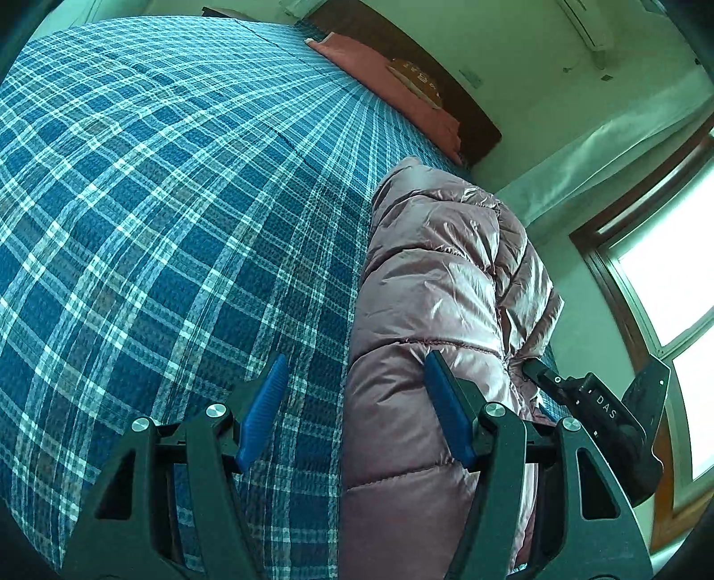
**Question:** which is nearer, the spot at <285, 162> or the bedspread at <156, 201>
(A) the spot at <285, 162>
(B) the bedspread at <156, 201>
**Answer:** B

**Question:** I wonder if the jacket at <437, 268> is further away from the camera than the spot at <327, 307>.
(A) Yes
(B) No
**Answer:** B

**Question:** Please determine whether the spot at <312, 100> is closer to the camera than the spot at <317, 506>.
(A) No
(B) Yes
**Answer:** A

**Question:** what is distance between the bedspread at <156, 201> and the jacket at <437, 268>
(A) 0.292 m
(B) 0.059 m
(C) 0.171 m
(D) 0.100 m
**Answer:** C

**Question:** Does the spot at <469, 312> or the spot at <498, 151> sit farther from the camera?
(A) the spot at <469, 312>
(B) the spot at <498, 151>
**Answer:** B

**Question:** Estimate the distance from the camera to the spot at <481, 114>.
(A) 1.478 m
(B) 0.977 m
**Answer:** A

